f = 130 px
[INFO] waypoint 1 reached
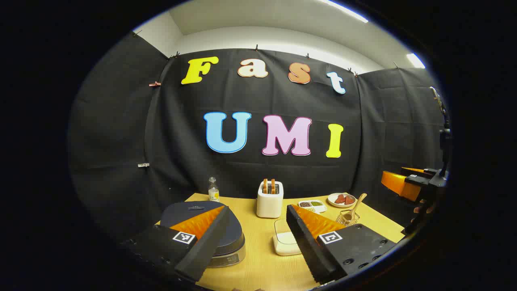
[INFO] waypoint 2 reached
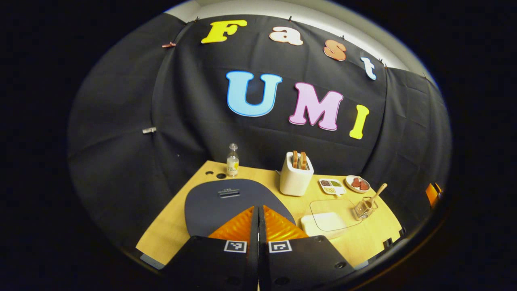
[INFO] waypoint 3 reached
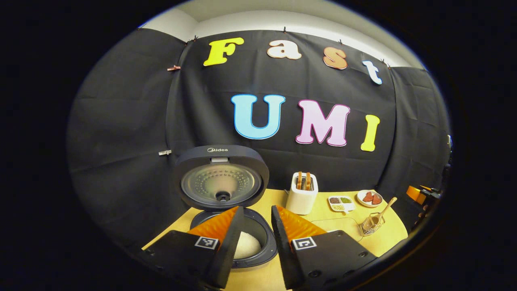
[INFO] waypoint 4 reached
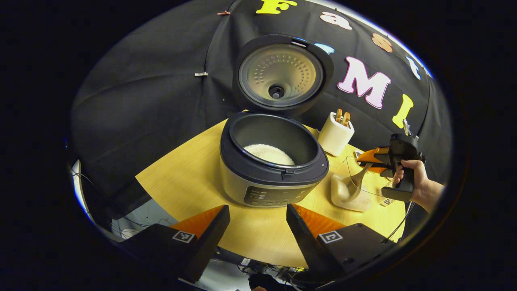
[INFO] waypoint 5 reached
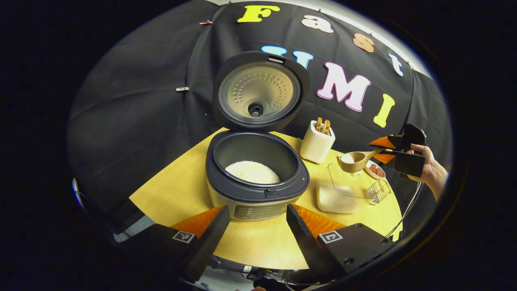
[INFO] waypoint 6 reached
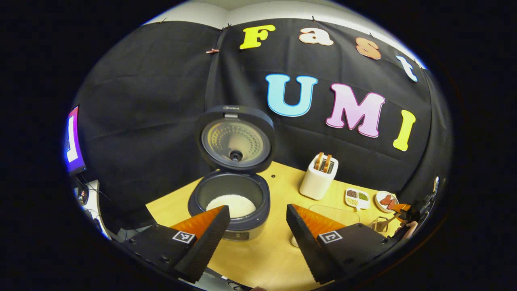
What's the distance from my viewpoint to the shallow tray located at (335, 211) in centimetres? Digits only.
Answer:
42.9
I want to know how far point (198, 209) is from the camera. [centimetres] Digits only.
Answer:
27.0
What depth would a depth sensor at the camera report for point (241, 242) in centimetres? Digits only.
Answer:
30.4
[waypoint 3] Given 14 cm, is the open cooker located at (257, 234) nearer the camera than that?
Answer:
No.
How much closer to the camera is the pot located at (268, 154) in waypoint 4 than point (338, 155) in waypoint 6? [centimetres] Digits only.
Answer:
31.9
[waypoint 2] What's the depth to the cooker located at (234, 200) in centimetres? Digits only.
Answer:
26.5
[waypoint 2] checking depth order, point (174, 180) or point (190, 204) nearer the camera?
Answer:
point (190, 204)
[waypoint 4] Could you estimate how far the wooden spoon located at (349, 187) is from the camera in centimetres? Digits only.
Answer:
30.1
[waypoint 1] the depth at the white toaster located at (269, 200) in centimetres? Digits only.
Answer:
54.8
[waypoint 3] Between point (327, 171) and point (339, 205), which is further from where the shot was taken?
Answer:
point (327, 171)
